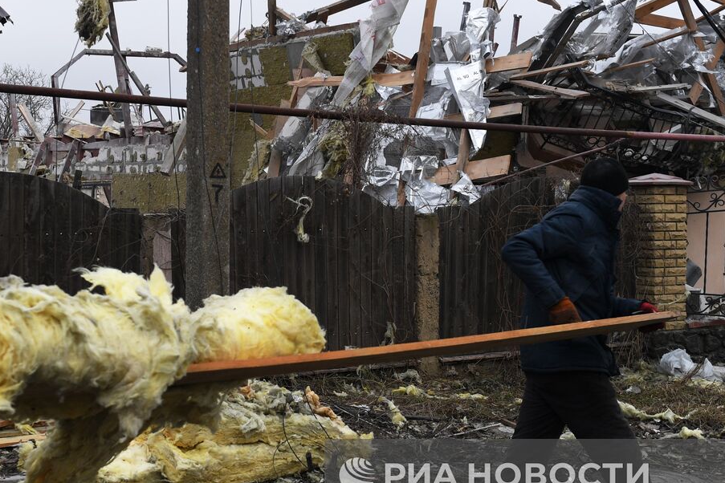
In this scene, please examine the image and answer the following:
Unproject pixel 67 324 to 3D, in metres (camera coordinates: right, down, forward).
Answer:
(-0.92, 0.26, 2.93)

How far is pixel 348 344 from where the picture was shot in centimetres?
879

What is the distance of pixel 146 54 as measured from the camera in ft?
81.8

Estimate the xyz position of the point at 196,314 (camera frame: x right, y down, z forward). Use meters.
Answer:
(-0.62, 0.28, 3.55)

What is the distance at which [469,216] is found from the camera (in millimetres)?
9488

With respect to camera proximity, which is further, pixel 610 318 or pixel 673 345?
pixel 673 345

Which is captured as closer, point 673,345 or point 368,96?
point 673,345

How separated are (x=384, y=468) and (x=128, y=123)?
2148cm

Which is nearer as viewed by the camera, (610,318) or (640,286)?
(610,318)

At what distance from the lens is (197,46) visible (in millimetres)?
5611

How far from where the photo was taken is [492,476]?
5867mm

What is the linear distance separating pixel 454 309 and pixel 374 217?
1299 millimetres

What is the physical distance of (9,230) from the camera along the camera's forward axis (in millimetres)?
7205

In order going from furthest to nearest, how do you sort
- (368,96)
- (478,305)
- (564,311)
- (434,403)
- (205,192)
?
(368,96) > (478,305) > (434,403) > (205,192) > (564,311)

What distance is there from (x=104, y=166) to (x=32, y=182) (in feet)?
56.1

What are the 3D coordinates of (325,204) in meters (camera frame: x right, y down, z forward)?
(-0.34, -0.33, 8.64)

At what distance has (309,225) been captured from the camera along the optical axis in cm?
855

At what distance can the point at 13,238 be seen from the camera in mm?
7222

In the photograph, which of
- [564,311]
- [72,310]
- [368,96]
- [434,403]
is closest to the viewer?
[72,310]

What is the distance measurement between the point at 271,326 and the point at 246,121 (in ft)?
39.8

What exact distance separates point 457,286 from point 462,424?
230 centimetres

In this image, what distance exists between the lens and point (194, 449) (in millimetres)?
5666

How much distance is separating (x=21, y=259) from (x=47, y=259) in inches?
8.1
